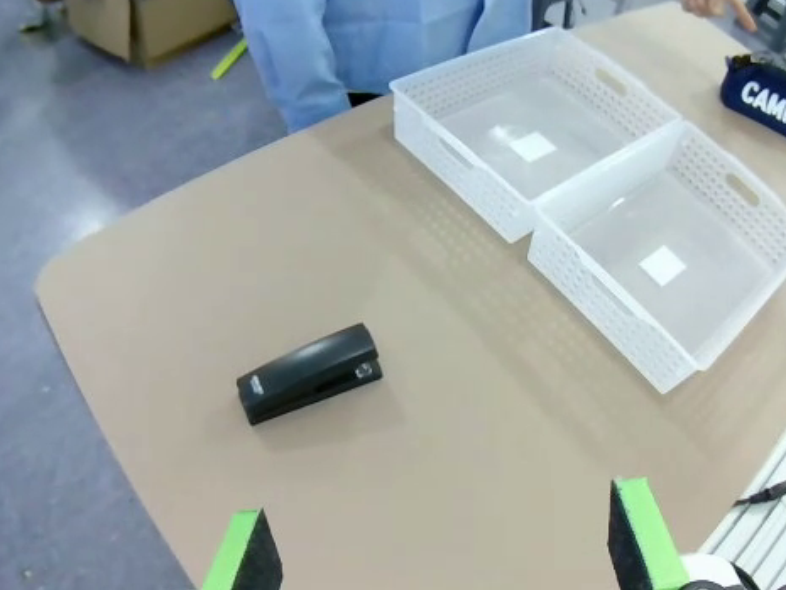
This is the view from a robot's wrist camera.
> How long is the stapler, as best you can tell? Tell me briefly.
My estimate is 11.4 centimetres.
> Determine the distance from the larger basket seen at (675, 252) to the smaller basket seen at (521, 134). Tell me briefly.
About 23.2 centimetres.
> How far away does the pouch sit from the point where this was shot? Tell me briefly.
About 77.6 centimetres from the camera.
